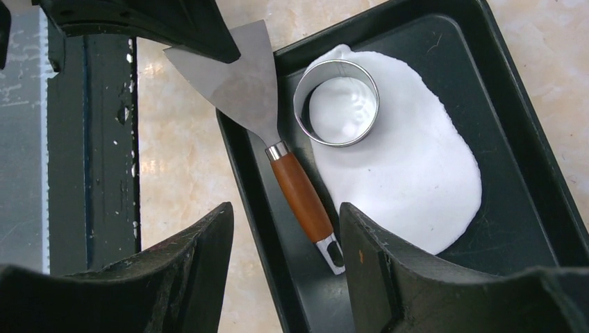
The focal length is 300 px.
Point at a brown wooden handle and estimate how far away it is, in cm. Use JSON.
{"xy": [295, 184], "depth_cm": 25.9}
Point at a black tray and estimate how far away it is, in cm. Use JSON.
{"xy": [526, 232], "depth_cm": 23.8}
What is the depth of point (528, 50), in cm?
24.2
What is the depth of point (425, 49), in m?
0.26
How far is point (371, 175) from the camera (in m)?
0.26
